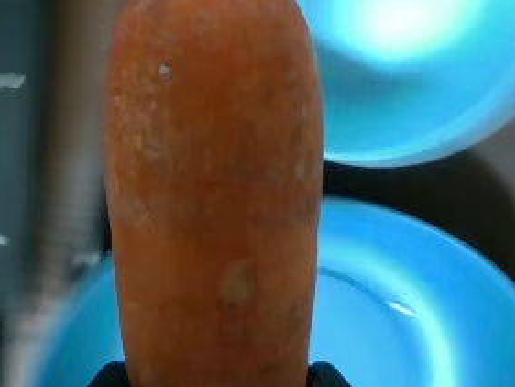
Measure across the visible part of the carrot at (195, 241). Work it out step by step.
True size ≈ 2.6 cm
Endpoints: (114, 241), (316, 241)
Apparent size = 316 - 114 = 202 px
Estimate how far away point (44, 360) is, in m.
0.212
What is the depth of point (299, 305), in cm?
7.7
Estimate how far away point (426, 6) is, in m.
0.218
